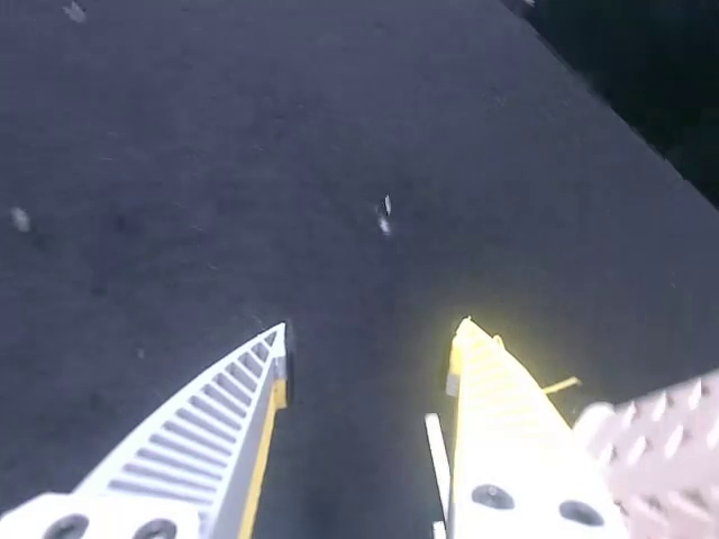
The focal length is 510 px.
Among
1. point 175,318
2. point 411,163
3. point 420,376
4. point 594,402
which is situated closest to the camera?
point 175,318

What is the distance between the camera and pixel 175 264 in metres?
0.21

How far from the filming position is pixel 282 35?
0.29 m

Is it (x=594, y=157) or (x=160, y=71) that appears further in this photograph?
(x=594, y=157)

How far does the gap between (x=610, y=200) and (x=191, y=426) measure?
0.32 m

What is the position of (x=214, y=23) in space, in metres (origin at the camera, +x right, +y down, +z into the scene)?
(-0.072, -0.130, 0.279)

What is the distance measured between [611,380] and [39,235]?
266mm

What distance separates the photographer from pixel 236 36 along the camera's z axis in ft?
0.92

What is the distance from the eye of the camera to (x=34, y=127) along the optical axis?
0.21 meters

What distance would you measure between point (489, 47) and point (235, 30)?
0.18 m

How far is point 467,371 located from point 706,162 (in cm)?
54.4

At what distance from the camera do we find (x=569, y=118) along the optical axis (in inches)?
14.20

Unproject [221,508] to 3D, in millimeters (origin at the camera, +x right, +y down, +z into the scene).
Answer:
(-19, 37, 77)

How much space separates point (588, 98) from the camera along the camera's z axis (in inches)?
15.08

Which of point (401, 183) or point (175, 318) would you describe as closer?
point (175, 318)

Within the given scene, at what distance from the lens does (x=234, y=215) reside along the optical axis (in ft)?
0.75

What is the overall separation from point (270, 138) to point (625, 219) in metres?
0.23

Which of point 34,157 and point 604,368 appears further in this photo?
point 604,368

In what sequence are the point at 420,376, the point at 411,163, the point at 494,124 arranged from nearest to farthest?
1. the point at 420,376
2. the point at 411,163
3. the point at 494,124

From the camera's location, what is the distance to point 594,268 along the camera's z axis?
0.29 metres

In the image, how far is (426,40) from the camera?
0.34 metres

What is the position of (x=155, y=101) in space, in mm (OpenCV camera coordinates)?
(-90, -76, 241)

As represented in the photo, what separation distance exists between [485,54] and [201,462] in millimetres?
351
